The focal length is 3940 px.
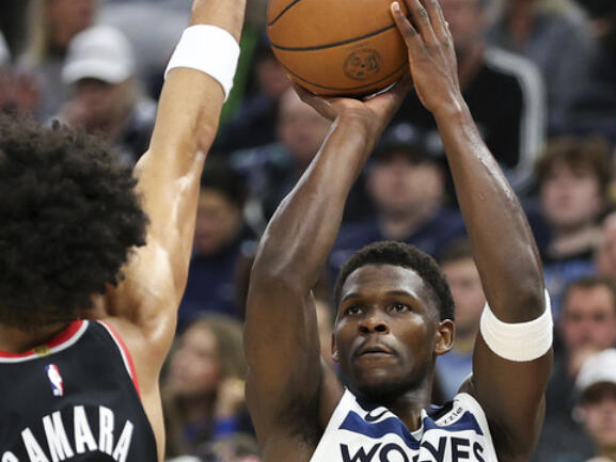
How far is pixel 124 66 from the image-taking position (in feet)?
68.4

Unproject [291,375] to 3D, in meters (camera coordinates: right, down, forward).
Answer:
(-0.03, 0.31, 8.45)

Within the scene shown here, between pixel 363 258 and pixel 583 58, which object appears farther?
pixel 583 58

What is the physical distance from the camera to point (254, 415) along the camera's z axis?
8.58m

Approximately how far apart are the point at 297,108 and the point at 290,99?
0.32 meters

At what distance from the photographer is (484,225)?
8.43 m

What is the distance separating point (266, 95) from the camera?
2127cm

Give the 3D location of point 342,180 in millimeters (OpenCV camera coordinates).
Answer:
(75, -110, 8606)

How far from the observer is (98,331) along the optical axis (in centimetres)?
771

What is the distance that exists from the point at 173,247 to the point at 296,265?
28 centimetres

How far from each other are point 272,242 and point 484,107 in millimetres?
11158

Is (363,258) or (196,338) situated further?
(196,338)

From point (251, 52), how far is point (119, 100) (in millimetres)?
1416

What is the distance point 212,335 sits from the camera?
16.8 m

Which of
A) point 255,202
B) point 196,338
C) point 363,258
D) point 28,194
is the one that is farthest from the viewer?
point 255,202

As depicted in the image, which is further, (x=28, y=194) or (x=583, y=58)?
(x=583, y=58)

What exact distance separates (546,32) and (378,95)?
462 inches

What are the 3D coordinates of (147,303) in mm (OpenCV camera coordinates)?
(-334, 151, 8205)

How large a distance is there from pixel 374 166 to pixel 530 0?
7.06 ft

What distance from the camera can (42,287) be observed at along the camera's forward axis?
736 cm

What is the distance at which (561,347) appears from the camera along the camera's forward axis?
55.8 feet

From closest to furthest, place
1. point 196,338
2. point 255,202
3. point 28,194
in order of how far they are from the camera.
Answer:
point 28,194
point 196,338
point 255,202

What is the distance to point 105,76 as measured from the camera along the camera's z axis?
20513 mm
